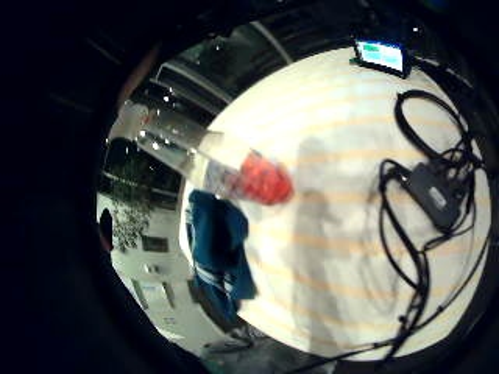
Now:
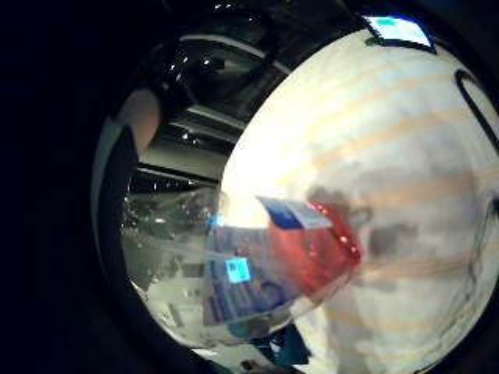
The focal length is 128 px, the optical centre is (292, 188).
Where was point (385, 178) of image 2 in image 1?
[315, 148]
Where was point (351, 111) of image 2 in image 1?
[310, 107]
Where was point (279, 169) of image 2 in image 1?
[253, 137]
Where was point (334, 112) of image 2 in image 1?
[300, 106]
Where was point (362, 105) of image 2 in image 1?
[319, 105]
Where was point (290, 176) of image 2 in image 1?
[259, 142]
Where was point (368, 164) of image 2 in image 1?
[308, 139]
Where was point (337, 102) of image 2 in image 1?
[305, 99]
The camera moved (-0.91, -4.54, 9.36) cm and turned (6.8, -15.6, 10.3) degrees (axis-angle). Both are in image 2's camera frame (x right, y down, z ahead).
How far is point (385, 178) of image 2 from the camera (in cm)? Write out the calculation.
Match in image 1: (315, 148)
Lens distortion: too large to triangulate
Depth ≈ 10.5 cm
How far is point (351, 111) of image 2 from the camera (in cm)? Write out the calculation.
Match in image 1: (310, 107)
Lens distortion: too large to triangulate
Depth ≈ 14.7 cm
